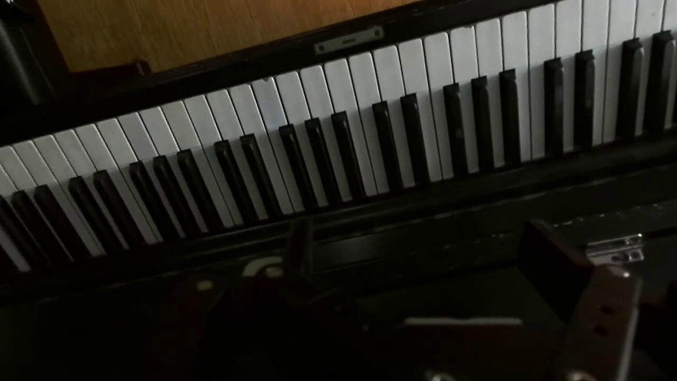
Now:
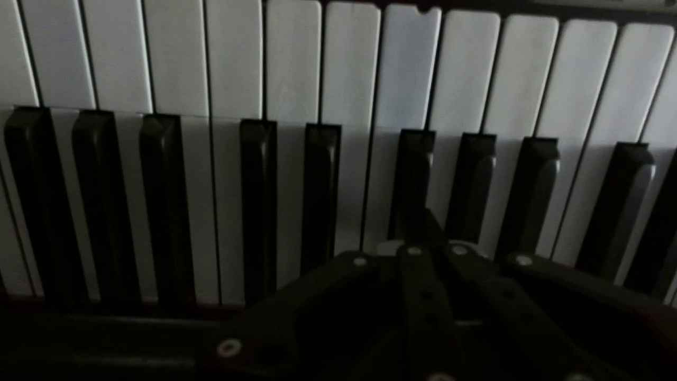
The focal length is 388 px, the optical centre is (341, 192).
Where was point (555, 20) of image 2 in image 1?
[319, 65]
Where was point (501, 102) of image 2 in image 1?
[313, 104]
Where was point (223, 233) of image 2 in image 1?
[224, 192]
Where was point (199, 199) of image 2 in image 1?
[209, 180]
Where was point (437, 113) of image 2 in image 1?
[290, 116]
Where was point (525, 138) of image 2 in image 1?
[331, 115]
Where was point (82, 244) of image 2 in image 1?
[170, 212]
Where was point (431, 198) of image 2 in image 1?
[304, 152]
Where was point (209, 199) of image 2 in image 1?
[213, 179]
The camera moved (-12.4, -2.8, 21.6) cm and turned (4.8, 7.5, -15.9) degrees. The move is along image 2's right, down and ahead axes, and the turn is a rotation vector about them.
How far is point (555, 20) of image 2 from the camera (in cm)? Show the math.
Match in image 1: (319, 65)
Lens distortion: small
Without the rotation = (319, 65) rotated by (-4.8, -7.5, 15.9) degrees = (300, 91)
Parallax in x = 300 - 555 = -255 px
Pixels from centre = 300 - 341 = -41 px
Depth = (focal length · move right - pixels from centre · move ahead) / parallax = (388 · (-12.4) - (-41) · 21.6) / (-255) = (-4811.2 - (-885.6)) / (-255) = -3925.6 / (-255) = 15.4 cm
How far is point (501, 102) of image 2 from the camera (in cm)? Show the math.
Match in image 1: (313, 104)
Lens distortion: small
Without the rotation = (313, 104) rotated by (-4.8, -7.5, 15.9) degrees = (284, 125)
Parallax in x = 284 - 501 = -217 px
Pixels from centre = 284 - 341 = -57 px
Depth = (focal length · move right - pixels from centre · move ahead) / parallax = (388 · (-12.4) - (-57) · 21.6) / (-217) = (-4811.2 - (-1231.2)) / (-217) = -3580 / (-217) = 16.5 cm
